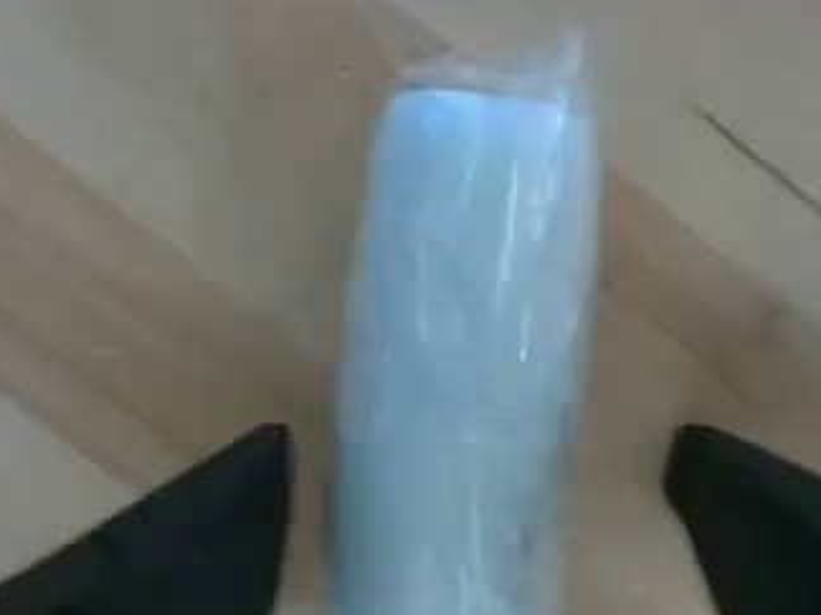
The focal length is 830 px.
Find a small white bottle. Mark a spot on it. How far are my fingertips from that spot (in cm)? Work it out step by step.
Where the fingertips would meet: at (510, 471), depth ≈ 10.9 cm
Small white bottle: at (462, 411), depth ≈ 8.8 cm
Ahead = object depth - fingertip depth = 8.8 - 10.9 = -2.1 cm
Right of the fingertips ≈ -0.7 cm
Down from the fingertips ≈ -1.0 cm
Straight-line distance = √(ahead² + right² + down²) = √((-2.1)² + (-0.7)² + (-1.0)²) = 2.4 cm
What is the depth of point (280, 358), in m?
0.11
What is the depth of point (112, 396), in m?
0.12
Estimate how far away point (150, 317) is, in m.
0.11
